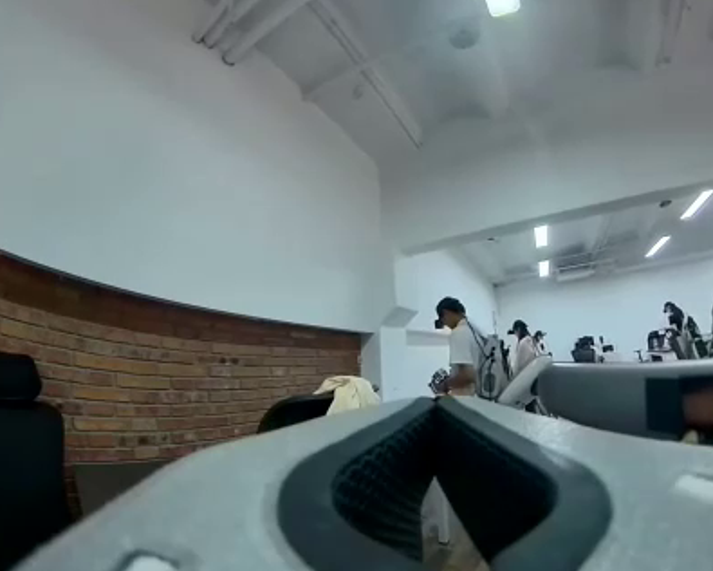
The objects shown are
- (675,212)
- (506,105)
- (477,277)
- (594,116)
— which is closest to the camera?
(594,116)

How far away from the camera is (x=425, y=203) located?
229.4cm

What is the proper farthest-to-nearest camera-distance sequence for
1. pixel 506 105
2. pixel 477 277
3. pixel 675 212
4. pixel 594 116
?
pixel 477 277 > pixel 675 212 > pixel 506 105 > pixel 594 116

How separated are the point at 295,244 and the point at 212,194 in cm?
57.2

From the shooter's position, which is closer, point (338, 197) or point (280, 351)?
point (280, 351)

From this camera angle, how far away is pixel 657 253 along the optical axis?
3.370m

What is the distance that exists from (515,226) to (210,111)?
85.48 inches

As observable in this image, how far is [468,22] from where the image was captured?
3.450 ft

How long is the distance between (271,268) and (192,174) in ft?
2.086

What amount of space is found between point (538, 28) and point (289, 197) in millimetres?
2188

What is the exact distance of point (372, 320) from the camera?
7.402 feet

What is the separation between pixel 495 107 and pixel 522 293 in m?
4.284

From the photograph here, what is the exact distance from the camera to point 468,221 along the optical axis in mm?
2023

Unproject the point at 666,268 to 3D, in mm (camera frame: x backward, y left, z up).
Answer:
(-3219, -6181, 271)

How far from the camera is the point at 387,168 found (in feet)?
8.596

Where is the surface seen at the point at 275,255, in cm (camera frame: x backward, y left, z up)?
(-161.5, 47.3, 16.8)

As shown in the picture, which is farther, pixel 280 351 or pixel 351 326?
pixel 351 326

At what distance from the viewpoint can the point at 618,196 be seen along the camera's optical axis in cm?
130.1

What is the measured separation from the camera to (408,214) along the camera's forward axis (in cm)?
237.8

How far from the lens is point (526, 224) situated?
5.946 feet

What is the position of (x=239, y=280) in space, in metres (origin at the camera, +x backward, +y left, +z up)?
(-1.420, 0.602, 0.020)

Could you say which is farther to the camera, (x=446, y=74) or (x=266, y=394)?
(x=446, y=74)

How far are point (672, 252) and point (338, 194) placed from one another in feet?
21.552
